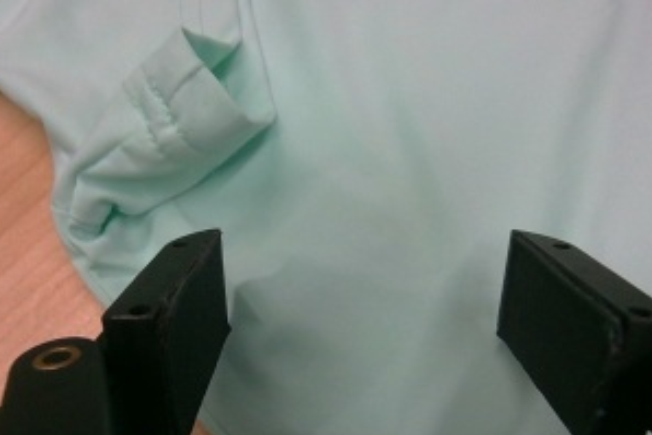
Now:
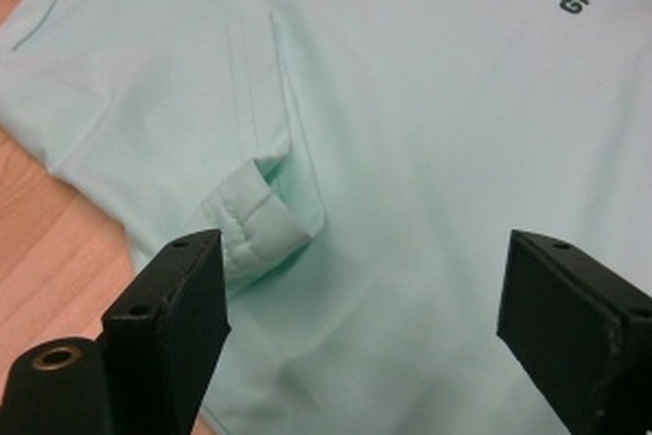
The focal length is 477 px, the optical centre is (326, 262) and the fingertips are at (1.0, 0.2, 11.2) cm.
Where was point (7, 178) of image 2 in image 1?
out of view
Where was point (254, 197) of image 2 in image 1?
[182, 70]
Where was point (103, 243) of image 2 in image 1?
[25, 147]
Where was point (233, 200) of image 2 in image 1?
[157, 74]
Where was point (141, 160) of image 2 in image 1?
[68, 55]
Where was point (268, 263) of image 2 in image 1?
[209, 157]
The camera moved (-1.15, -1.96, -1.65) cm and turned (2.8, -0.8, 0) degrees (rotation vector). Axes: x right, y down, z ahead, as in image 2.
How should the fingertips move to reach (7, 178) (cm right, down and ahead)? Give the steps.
Match in image 1: out of view, so can't triangulate
Depth ≈ 16.3 cm
Right of the camera = (x − centre x) × depth / focal length = (7 − 326) × 16.3 / 477 = -10.9 cm
Down from the camera = (y − centre y) × depth / focal length = (178 − 262) × 16.3 / 477 = -2.9 cm
From the fingertips = (right, down, depth) − fingertips = (-10.9, -2.9, 16.3) − (1.0, 0.2, 11.2) = (-11.9, -3.1, 5.1) cm
Is that point where the fingertips would close? no
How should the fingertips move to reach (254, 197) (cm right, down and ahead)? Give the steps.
Match in image 1: (182, 70)
Lens distortion: small
Corrected for the turn = (182, 70) rotated by (-2.8, 0.8, 0) degrees = (192, 97)
Parallax in y = 97 − 197 = -100 px
Pixels from centre = 97 − 262 = -165 px
Depth = (focal length × move down − pixels from centre × move ahead) / parallax = (477 × (-1.96) − (-165) × (-1.65)) / (-100) = (-934.92 − 272.25) / (-100) = -1207.17 / (-100) = 12.1 cm
Right of the camera = (x − centre x) × depth / focal length = (254 − 326) × 12.1 / 477 = -1.8 cm
Down from the camera = (y − centre y) × depth / focal length = (197 − 262) × 12.1 / 477 = -1.6 cm
From the fingertips = (right, down, depth) − fingertips = (-1.8, -1.6, 12.1) − (1.0, 0.2, 11.2) = (-2.8, -1.8, 0.9) cm
Is that point where the fingertips would close? maybe
